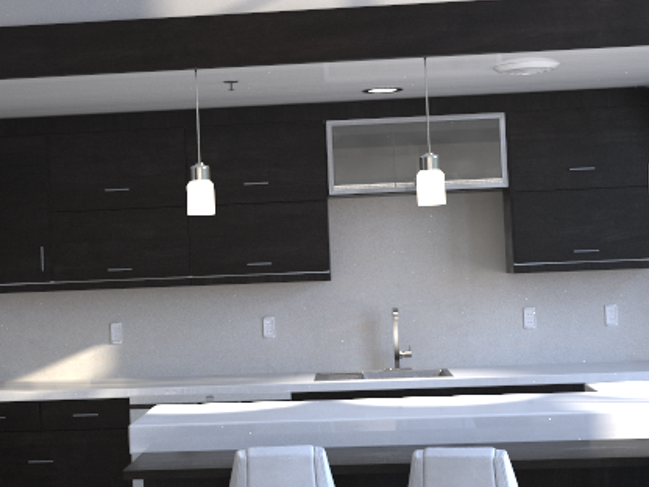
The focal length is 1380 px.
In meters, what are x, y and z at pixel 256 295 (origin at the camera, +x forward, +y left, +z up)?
(7.41, 0.37, -0.28)

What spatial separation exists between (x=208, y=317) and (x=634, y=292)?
224 cm

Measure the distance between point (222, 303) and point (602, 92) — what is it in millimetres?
2253

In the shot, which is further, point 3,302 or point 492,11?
point 3,302

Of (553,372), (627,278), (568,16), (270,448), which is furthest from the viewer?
(627,278)

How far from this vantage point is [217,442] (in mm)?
4496

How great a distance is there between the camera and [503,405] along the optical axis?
4.75 meters

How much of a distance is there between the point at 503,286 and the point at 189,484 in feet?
10.6

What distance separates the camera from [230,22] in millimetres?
5064

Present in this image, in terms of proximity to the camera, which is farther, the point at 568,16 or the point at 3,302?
the point at 3,302

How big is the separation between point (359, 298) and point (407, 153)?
2.80 feet

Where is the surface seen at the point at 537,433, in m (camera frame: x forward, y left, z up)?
(4.48, -0.67, -0.60)

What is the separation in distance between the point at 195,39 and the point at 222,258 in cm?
217

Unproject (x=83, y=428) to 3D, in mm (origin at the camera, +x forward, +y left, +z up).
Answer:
(6744, 1182, -906)

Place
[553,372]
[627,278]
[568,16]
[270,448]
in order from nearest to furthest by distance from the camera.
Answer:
[270,448] → [568,16] → [553,372] → [627,278]

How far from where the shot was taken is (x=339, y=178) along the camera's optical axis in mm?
7066

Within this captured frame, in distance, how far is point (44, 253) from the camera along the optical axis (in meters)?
7.09

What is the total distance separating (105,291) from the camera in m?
7.42

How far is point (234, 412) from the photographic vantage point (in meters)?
4.78

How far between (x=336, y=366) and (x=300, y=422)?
2904 mm

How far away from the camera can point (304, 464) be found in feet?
13.0

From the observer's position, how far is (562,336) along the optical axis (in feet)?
24.2

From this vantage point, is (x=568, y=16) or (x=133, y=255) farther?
(x=133, y=255)
